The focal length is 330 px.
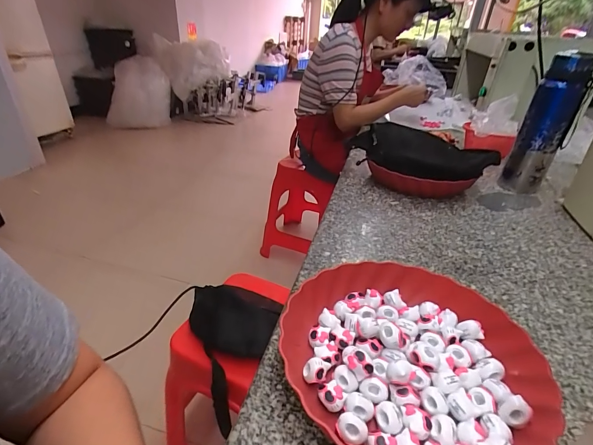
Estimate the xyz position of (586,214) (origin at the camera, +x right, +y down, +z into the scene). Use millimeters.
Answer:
(589, -15, 712)

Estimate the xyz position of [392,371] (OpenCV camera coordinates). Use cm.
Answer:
(8.8, 13.8, 30.7)

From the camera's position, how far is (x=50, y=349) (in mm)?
238

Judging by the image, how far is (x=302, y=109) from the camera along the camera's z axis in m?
1.453

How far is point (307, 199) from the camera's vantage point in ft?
6.998

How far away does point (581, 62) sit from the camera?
0.659 m

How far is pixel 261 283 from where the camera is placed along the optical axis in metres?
0.835

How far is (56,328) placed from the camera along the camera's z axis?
250 mm

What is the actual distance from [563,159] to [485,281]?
76.9 cm

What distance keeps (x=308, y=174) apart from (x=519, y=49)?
89.5 cm

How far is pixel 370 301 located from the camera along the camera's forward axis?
1.342 feet

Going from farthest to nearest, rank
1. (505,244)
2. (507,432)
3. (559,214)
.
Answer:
(559,214) → (505,244) → (507,432)

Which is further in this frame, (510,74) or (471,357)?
(510,74)

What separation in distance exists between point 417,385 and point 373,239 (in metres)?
0.285

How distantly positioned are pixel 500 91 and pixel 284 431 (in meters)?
1.213

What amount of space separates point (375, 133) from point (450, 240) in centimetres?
32.6

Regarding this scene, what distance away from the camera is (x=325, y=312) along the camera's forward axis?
0.384m

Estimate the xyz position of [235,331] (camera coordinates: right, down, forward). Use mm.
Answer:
(-125, 222, 663)

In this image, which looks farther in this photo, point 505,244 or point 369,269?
point 505,244

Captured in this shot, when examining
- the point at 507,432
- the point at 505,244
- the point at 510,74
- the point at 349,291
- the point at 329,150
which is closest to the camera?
the point at 507,432

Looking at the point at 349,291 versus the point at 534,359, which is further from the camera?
the point at 349,291

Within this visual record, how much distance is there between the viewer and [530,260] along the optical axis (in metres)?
0.553

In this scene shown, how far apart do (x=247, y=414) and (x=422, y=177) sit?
0.564 meters
